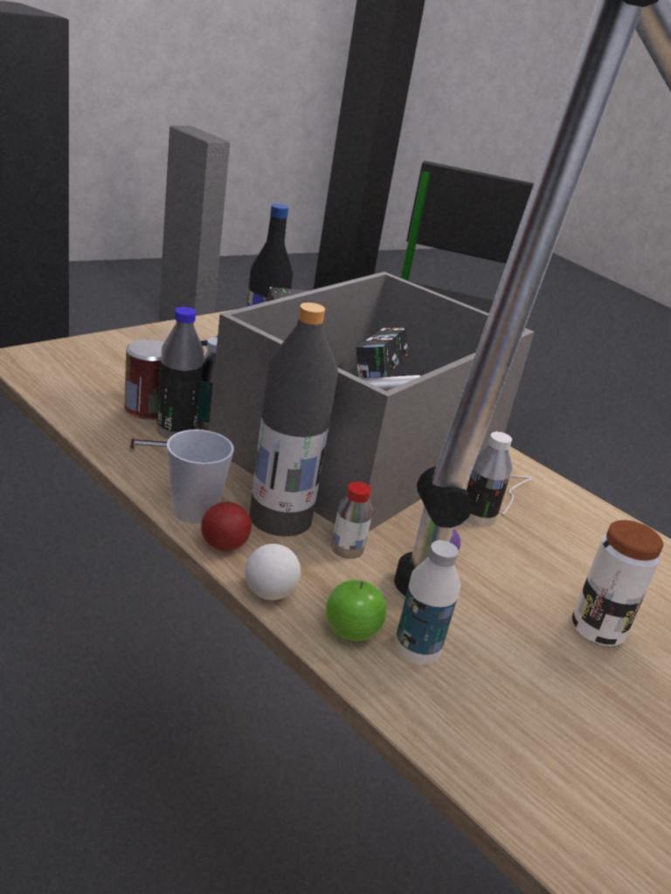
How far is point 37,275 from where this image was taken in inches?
105.84

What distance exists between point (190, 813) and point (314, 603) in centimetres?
69.9

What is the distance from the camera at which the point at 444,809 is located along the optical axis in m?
0.821

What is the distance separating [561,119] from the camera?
0.800m

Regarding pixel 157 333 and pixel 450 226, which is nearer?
pixel 157 333

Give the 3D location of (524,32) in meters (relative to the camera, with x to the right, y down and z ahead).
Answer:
(1.011, -2.216, 4.499)

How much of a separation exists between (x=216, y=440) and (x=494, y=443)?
1.265 feet

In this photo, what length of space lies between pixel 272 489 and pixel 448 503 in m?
0.243

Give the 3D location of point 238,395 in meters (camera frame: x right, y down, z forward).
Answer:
(-0.141, -0.074, 1.221)

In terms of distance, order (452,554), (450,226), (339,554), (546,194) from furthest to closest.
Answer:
(450,226)
(339,554)
(452,554)
(546,194)

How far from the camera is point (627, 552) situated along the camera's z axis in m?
0.970

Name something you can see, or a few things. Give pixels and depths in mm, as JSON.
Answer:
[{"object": "cup", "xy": [197, 477], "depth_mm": 1077}, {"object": "box", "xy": [382, 353], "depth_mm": 1203}]

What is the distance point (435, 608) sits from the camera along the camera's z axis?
920 millimetres

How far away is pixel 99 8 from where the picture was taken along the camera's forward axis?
10.972 ft

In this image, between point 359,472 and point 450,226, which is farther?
point 450,226

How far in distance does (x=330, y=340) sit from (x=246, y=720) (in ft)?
2.618

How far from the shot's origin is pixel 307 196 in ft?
14.063

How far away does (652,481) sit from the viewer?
9.347 ft
